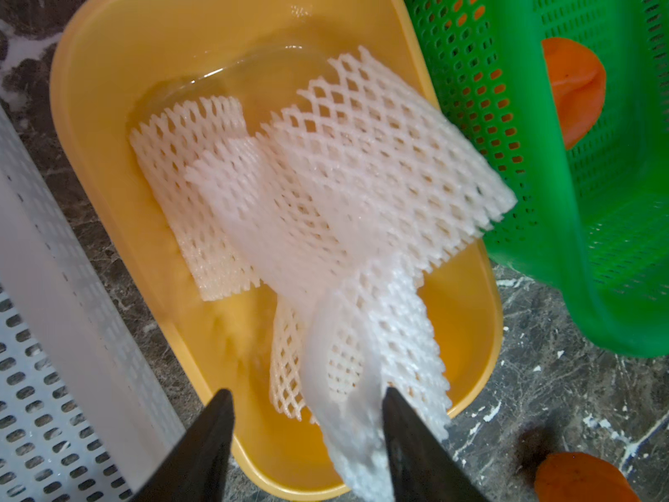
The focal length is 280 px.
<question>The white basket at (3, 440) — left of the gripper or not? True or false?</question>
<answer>true</answer>
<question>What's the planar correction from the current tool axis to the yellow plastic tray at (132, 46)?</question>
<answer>left 8.0 centimetres, then up 10.5 centimetres</answer>
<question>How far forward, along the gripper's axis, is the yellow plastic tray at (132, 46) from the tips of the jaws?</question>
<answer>9.2 centimetres</answer>
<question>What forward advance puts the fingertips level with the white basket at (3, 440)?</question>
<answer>3.7 centimetres</answer>
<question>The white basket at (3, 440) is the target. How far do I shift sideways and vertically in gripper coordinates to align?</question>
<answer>left 17.9 centimetres, then down 8.6 centimetres</answer>
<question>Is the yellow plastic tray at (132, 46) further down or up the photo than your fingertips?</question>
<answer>up</answer>
